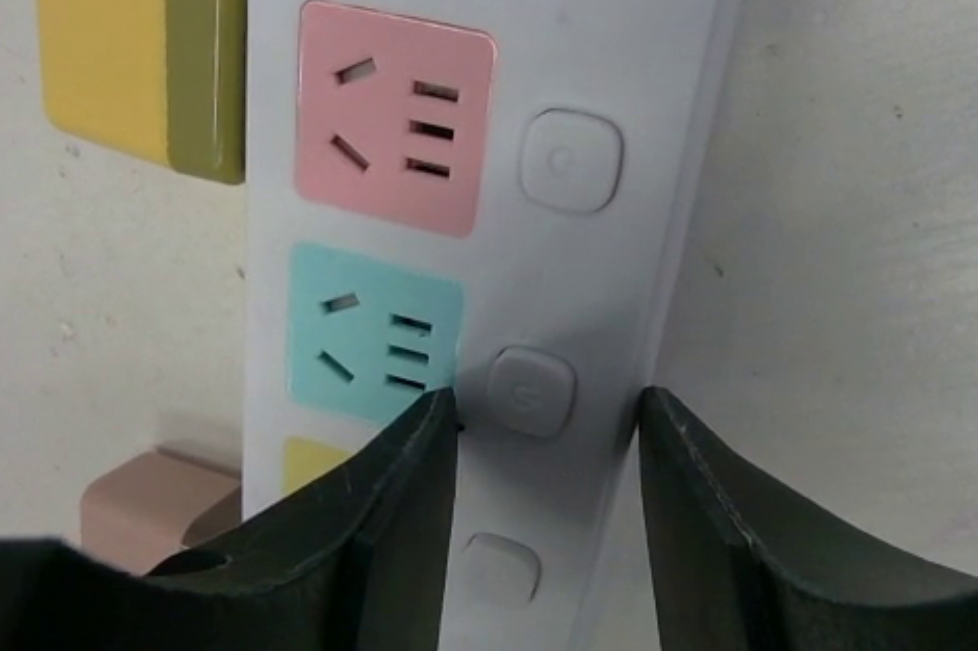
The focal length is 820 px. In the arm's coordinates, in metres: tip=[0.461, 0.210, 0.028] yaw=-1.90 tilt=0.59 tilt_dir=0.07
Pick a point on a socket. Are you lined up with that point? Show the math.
Socket: at (696, 48)
Spot straight below the gripper: (547, 408)
Error right in the picture ~ 0.024 m
Error up in the picture ~ 0.063 m
Picture right, in the arm's axes = (cos(yaw), sin(yaw)) = (cos(-1.90), sin(-1.90)) = (-0.323, -0.946)
Picture up, in the arm's axes = (-sin(yaw), cos(yaw)) = (0.946, -0.323)
Move = error right * picture right + error up * picture up = 0.024 * (-0.323, -0.946) + 0.063 * (0.946, -0.323) = (0.052, -0.043) m
Goal = tip + move = (0.461, 0.210) + (0.052, -0.043) = (0.513, 0.167) m
Distance to move = sqrt(0.052**2 + (-0.043)**2) = 0.067 m
Lined up (within 0.02 m)? 0.067 >= 0.02, so no
